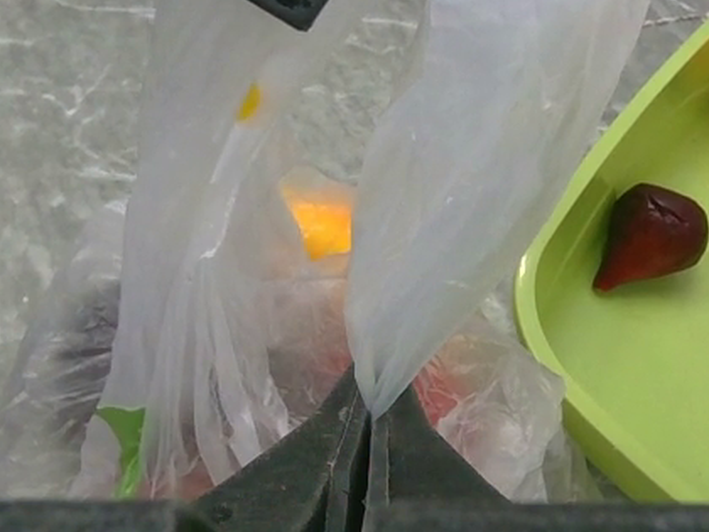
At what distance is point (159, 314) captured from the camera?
0.205 m

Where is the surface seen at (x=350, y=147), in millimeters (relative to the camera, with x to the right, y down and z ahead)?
(-2, -69, 435)

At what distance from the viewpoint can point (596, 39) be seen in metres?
0.088

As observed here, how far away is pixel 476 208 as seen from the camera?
97 mm

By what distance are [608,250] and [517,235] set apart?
0.988ft

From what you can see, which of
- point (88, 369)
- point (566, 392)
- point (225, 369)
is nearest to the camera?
point (225, 369)

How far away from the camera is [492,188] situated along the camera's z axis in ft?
0.312

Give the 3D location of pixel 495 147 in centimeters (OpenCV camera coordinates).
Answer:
(1.8, -1.5, 9.3)

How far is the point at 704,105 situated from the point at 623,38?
39.9 cm

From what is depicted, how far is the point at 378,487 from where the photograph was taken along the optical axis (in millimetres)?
83

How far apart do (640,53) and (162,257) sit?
0.402 m

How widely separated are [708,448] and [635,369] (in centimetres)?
5.1

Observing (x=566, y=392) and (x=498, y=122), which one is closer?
(x=498, y=122)

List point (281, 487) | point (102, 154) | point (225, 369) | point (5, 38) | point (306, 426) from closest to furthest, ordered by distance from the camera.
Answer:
point (281, 487) < point (306, 426) < point (225, 369) < point (102, 154) < point (5, 38)

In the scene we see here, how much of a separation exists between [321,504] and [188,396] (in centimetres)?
13.1

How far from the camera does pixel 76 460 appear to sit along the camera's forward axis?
0.299m

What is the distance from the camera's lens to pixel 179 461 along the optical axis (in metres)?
0.206

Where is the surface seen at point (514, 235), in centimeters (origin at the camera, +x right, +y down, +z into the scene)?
(2.2, -0.4, 9.8)

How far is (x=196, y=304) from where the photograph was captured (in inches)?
7.86

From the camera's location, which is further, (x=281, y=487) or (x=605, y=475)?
(x=605, y=475)

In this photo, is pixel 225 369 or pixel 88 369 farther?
pixel 88 369

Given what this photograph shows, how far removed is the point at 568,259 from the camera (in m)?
0.358

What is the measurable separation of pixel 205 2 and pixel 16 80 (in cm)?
31.7
